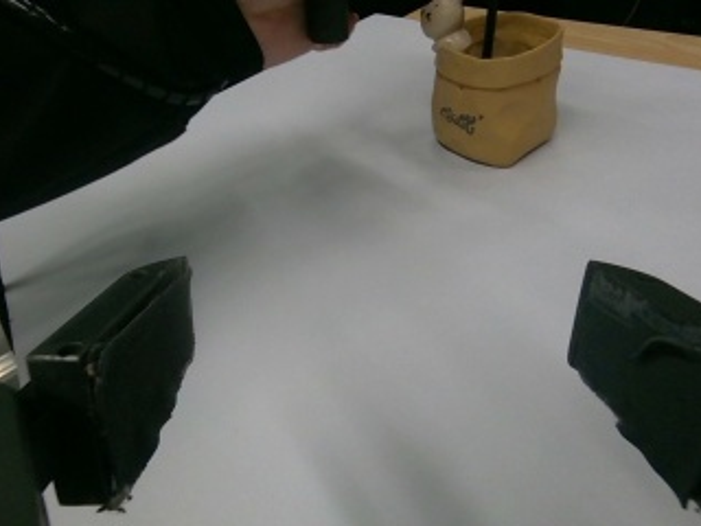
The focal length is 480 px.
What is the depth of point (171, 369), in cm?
8.2
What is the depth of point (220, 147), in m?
0.447
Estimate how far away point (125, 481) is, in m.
0.068
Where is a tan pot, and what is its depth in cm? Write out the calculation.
Pixel: (498, 88)
Opposite edges: (435, 84), (555, 94)
Size in pixels = √((555 − 435)² + (94 − 84)²) = 120 px
Real size ≈ 7.6 cm
Distance = focal length × real size ÷ size in pixels = 480 × 7.6 ÷ 120 = 30.4 cm
